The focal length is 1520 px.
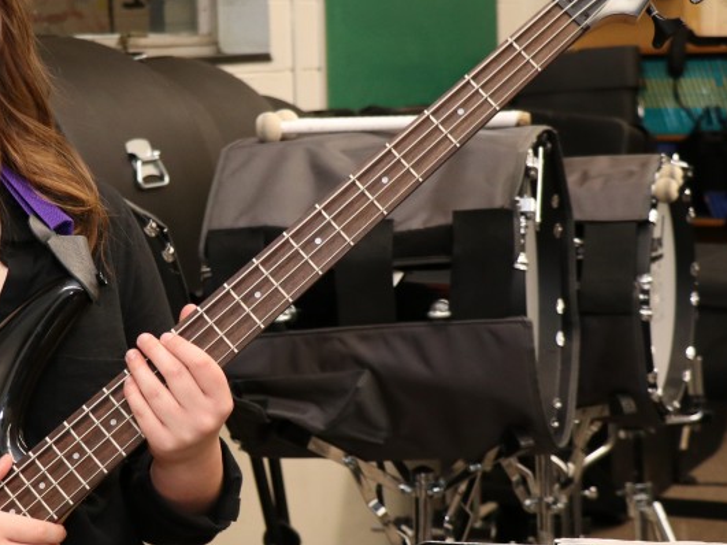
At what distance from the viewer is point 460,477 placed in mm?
2531

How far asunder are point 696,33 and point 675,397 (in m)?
3.72

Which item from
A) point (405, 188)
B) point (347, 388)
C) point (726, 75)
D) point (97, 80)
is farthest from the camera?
point (726, 75)

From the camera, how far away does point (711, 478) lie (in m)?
5.58

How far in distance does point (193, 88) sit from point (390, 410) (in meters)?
0.93

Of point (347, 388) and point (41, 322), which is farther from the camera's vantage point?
point (347, 388)

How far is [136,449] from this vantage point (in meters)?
1.44

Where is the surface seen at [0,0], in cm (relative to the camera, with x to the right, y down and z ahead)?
(-35, -26, 145)

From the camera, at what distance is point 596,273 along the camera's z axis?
2.60m

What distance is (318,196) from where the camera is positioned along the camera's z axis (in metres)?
2.23

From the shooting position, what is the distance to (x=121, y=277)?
1.50 meters

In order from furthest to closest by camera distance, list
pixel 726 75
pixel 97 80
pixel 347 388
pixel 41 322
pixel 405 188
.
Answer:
pixel 726 75 → pixel 97 80 → pixel 347 388 → pixel 405 188 → pixel 41 322

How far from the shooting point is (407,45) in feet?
15.7

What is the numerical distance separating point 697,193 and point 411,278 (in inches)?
154

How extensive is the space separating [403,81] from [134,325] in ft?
11.0

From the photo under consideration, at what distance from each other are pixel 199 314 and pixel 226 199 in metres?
0.81

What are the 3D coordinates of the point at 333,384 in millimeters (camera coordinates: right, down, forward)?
(-43, 159, 2180)

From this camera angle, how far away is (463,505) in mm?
3236

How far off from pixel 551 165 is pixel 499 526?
2.21m

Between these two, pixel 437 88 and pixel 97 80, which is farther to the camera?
pixel 437 88

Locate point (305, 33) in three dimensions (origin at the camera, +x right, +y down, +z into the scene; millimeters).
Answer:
(-158, -654, 4190)

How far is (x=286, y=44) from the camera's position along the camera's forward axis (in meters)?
4.12
